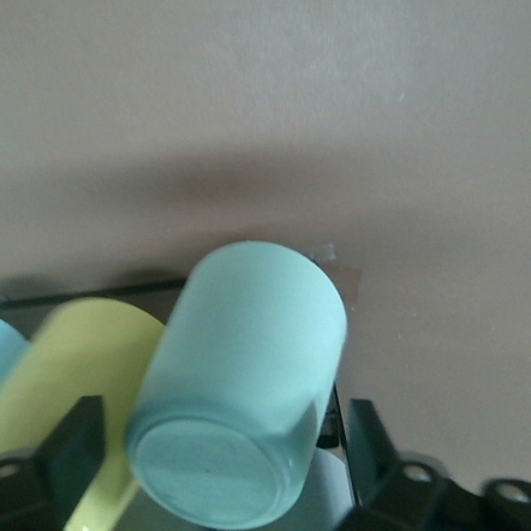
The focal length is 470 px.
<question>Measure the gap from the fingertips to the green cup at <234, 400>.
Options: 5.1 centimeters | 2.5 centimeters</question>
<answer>2.5 centimeters</answer>
